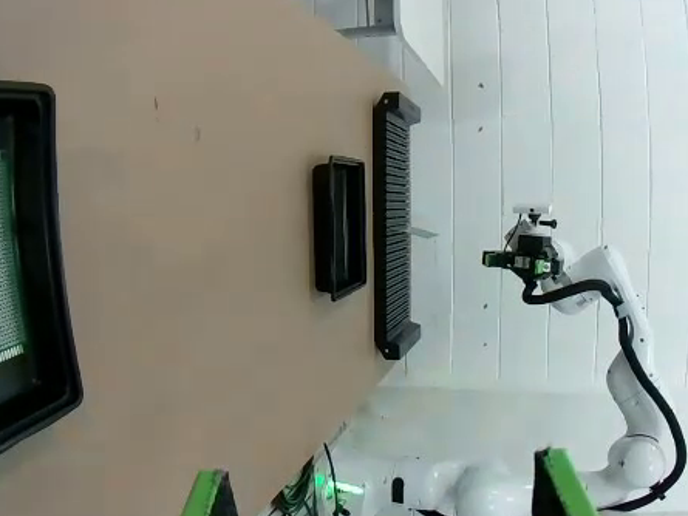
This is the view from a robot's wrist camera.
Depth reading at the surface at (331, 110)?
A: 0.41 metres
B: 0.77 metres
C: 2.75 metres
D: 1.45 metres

B: 0.77 metres

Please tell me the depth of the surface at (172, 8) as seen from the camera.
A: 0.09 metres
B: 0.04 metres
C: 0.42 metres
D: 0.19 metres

C: 0.42 metres

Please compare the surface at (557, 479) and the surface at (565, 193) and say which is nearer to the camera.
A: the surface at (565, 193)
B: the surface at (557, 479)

B: the surface at (557, 479)

